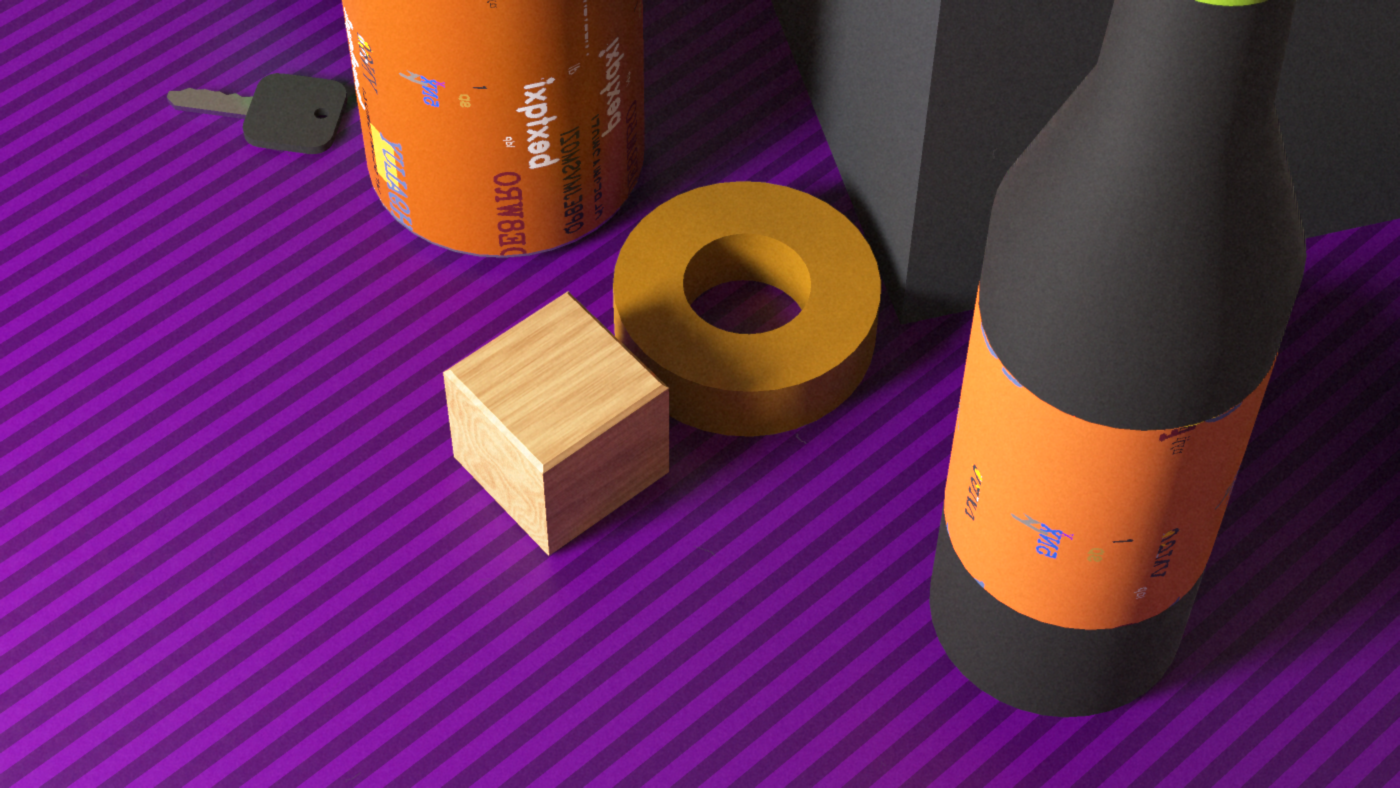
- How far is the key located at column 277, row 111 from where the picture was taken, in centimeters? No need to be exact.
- Around 66 cm.
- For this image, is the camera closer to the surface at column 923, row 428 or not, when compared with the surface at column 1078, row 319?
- Nope.
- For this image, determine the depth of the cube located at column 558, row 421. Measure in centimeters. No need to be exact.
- The camera is 56 cm from the cube located at column 558, row 421.
